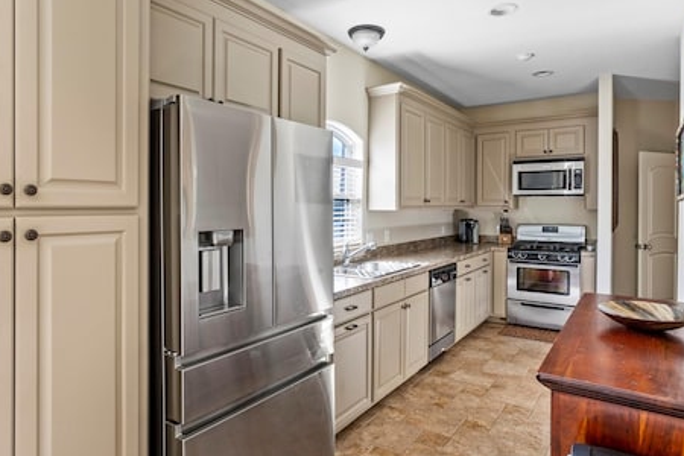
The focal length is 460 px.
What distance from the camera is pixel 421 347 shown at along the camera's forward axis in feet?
12.3

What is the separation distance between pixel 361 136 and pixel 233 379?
265 centimetres

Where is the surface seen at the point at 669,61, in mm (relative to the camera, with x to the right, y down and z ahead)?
(2892, -1476, 4034)

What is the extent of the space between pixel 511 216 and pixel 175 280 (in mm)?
5119

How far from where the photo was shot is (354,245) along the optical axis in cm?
400

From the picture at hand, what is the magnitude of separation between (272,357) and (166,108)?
1.13 meters

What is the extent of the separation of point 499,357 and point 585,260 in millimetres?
1595

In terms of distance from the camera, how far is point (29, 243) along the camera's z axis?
125 centimetres

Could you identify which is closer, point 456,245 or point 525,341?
point 525,341

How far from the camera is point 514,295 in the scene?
208 inches

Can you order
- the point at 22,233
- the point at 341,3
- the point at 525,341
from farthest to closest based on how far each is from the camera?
the point at 525,341
the point at 341,3
the point at 22,233

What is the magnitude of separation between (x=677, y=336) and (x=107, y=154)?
2.25 metres

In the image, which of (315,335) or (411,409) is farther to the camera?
(411,409)

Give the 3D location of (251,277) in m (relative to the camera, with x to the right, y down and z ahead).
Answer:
(-0.38, 0.20, 1.89)

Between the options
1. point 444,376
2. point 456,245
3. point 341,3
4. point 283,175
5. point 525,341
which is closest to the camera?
point 283,175

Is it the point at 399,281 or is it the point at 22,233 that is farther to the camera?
the point at 399,281

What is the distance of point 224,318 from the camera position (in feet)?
5.84

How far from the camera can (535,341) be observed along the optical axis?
15.7ft

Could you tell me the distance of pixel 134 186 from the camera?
59.1 inches

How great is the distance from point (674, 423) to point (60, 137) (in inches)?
75.4

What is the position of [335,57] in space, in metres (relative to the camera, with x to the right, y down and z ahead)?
(-0.06, -1.39, 3.64)

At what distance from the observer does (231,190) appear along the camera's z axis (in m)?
1.77

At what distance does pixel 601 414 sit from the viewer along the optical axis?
1421 mm
